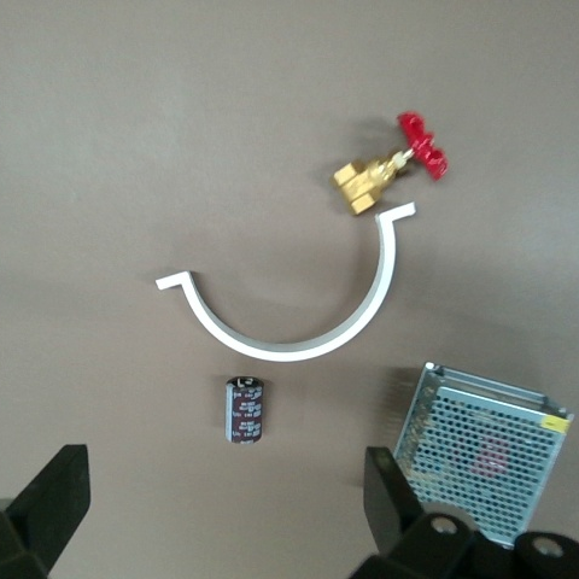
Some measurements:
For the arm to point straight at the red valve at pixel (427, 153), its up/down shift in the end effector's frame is 143mm up.
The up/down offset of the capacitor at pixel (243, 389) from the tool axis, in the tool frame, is 28mm down.
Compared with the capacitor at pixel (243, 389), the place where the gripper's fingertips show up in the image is lower.
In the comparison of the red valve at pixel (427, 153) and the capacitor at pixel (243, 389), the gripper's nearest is the capacitor.
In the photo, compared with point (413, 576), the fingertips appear higher.
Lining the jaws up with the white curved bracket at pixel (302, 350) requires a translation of 45mm right and 2mm up.
